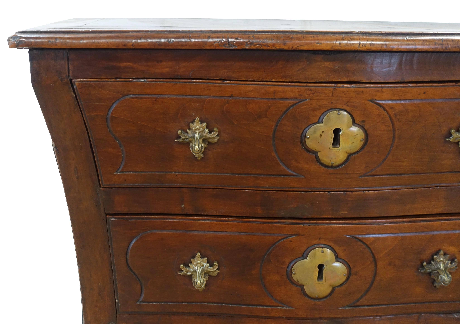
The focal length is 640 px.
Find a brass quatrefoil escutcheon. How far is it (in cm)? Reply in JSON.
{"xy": [334, 138], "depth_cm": 105.9}
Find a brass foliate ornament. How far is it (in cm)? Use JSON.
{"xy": [198, 137], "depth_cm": 103.9}
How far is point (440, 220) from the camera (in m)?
1.112
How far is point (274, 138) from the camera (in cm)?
105.5
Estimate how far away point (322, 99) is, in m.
1.030
